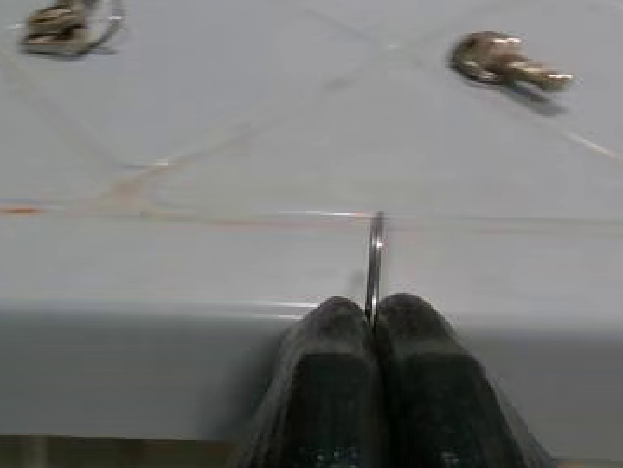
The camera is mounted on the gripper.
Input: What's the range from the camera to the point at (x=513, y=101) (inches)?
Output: 8.0 in
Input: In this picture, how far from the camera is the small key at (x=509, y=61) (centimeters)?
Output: 21.2 cm
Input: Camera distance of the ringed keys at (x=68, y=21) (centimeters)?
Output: 21.5 cm
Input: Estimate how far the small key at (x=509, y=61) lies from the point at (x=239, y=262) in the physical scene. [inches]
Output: 4.9 in
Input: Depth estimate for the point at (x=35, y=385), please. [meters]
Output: 0.119 m
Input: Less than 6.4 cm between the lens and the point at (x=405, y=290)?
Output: No
